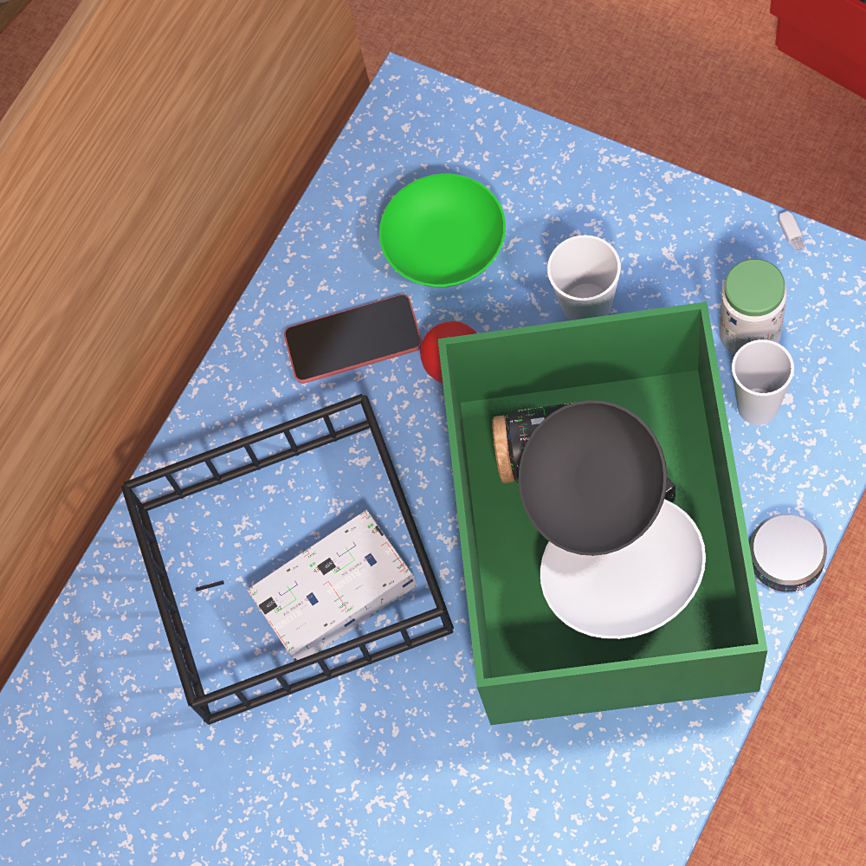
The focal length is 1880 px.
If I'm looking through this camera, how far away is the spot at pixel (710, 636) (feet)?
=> Roughly 6.9 feet from the viewpoint.
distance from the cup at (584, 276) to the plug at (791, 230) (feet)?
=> Roughly 0.8 feet in a straight line.
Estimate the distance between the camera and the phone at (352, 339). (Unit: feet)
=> The phone at (352, 339) sits about 7.5 feet away.
